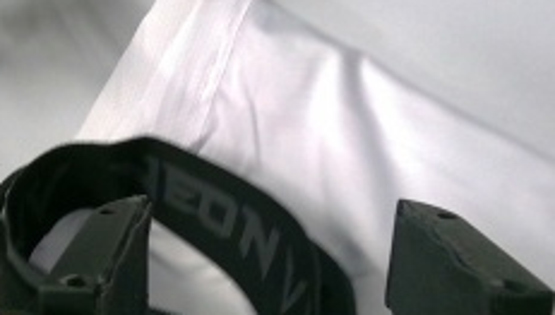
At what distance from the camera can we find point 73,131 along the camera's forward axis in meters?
0.254

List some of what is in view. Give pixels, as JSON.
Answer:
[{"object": "band", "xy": [251, 270]}]

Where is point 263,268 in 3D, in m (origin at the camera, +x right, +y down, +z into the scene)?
(-0.005, 0.034, 0.159)

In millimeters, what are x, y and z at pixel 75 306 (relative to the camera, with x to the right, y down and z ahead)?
(-26, 19, 63)

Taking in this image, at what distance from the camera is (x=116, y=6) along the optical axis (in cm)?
28.8

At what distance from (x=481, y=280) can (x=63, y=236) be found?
0.464ft

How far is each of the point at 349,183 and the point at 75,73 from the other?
0.170 metres

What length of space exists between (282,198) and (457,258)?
0.111 meters

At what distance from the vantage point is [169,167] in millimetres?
171

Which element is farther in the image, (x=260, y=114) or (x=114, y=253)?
(x=260, y=114)

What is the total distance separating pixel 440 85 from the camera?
7.64 inches

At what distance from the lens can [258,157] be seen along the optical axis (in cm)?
19.4

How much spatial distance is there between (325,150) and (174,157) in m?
0.057

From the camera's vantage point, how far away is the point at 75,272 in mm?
68

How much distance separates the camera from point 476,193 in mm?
166

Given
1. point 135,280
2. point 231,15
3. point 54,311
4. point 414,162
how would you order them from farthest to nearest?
point 231,15 → point 414,162 → point 135,280 → point 54,311

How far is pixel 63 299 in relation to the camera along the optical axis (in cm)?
6.3

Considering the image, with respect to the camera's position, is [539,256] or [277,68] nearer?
[539,256]
